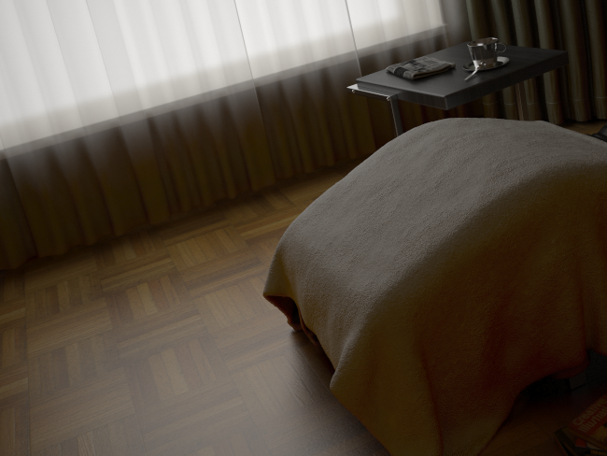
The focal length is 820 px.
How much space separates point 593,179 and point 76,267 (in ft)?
6.92

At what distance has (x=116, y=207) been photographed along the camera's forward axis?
3275 mm

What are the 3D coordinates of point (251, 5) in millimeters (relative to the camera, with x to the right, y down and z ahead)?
(-207, -880, 3215)

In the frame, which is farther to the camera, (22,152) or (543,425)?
(22,152)

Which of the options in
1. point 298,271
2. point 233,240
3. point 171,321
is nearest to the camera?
point 298,271

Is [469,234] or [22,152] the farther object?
[22,152]

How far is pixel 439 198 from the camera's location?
1808 mm

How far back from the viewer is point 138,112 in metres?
3.19

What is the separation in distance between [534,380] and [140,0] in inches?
81.7

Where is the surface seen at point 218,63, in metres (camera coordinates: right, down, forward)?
(-0.34, -0.65, 3.26)

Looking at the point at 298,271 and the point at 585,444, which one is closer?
the point at 585,444

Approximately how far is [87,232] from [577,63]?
208cm

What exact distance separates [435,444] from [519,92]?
5.05 feet

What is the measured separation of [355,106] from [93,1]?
1.14 meters

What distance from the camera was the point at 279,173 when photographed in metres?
3.50

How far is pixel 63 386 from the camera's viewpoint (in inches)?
95.0

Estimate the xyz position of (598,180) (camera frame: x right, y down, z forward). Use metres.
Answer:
(0.63, -0.10, 1.72)

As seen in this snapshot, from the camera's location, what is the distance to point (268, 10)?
127 inches

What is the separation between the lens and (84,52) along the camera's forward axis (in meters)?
3.09

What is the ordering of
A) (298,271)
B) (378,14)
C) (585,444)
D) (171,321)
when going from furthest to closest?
(378,14) > (171,321) > (298,271) > (585,444)

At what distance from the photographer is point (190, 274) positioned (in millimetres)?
2915

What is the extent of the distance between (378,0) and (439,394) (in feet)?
6.84

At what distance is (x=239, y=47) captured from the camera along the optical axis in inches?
128
